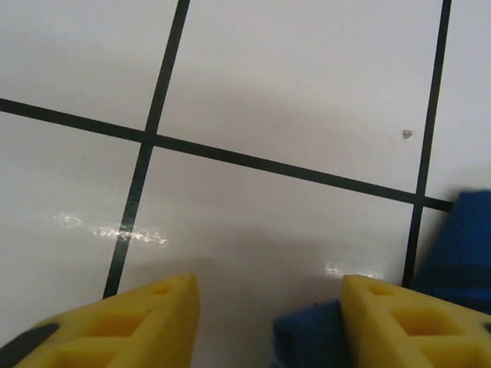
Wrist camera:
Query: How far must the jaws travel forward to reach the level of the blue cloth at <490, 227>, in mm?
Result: 25
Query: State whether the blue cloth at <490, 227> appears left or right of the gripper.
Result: right
